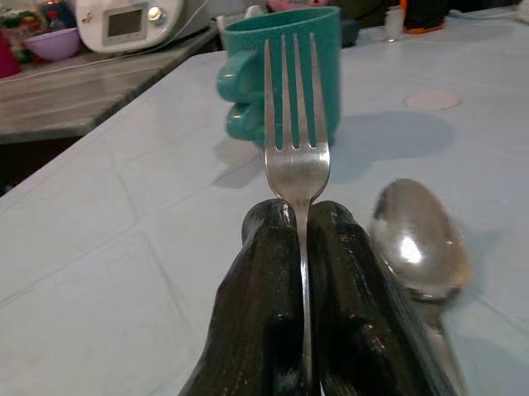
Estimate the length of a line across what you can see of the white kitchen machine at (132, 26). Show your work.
Real size ~ 31.0 cm
Endpoints: (78, 26), (207, 26)
Size in the image = 207 - 78 = 129 px
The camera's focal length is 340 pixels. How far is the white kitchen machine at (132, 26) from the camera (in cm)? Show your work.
Depth = focal length * real size / size in the image = 340 * 31.0 / 129 = 81.7 cm
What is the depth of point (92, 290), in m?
0.178
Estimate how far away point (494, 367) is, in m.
0.116
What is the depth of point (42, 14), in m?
1.010
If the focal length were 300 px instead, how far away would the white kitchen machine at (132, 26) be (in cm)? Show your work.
Depth = focal length * real size / size in the image = 300 * 31.0 / 129 = 72.1 cm
